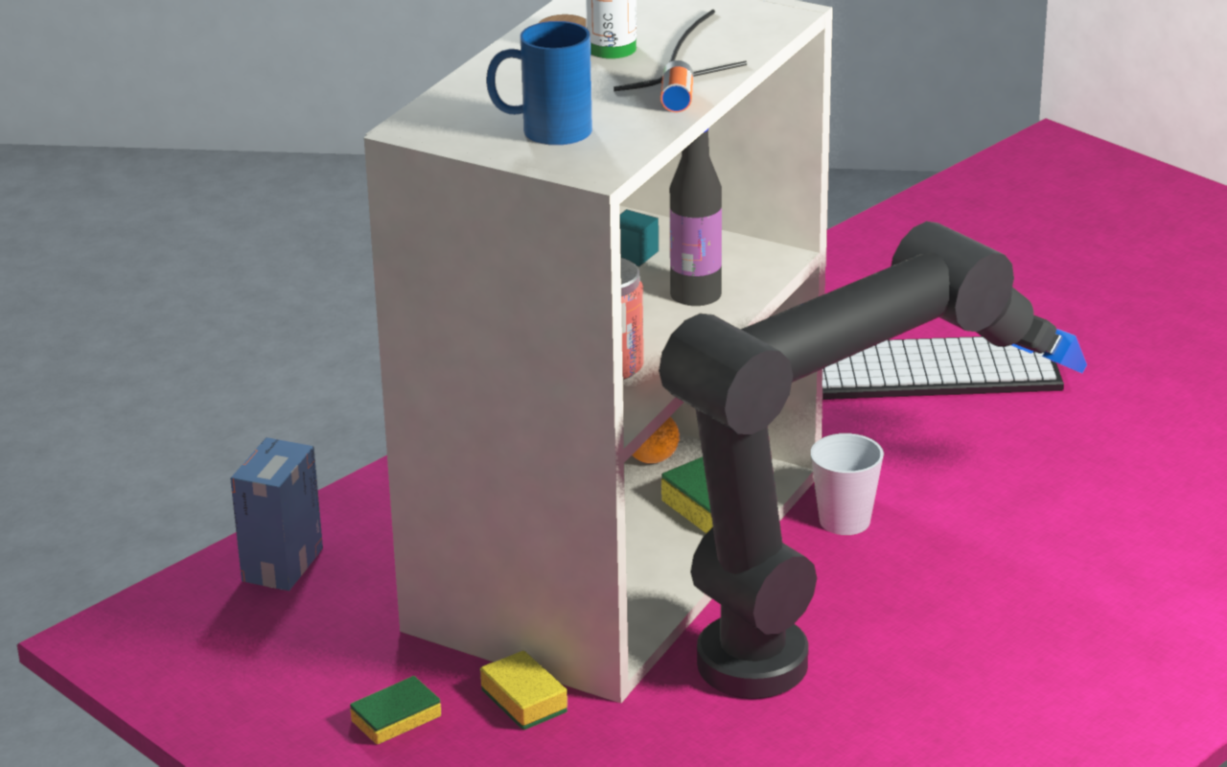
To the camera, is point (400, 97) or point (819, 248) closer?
point (819, 248)

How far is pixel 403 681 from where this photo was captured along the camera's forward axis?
3024 mm

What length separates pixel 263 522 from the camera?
3.178 meters

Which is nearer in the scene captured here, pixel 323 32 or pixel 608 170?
pixel 608 170

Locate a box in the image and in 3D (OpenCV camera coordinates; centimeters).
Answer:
[277,513], at (-39.3, 15.2, 316.2)

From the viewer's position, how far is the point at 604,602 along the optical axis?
116.61 inches

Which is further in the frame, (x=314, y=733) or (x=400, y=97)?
(x=400, y=97)

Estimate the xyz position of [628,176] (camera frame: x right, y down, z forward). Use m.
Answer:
(0.015, -0.208, 2.729)

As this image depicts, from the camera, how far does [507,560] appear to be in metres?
3.005

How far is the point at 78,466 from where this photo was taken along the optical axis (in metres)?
5.036

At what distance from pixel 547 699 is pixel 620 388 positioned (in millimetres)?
386

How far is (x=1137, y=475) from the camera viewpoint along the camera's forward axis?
3400 millimetres

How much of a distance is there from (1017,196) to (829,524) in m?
0.949

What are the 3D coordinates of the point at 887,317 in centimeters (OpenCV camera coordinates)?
(29.9, -7.2, 295.8)

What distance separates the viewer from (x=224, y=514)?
16.043ft

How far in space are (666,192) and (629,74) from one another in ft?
1.239

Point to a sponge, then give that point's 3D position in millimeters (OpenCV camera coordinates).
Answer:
[523, 689], at (-99, 339, 2994)

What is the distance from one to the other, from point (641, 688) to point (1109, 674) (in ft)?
1.732

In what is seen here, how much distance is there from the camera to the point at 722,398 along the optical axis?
278.2cm
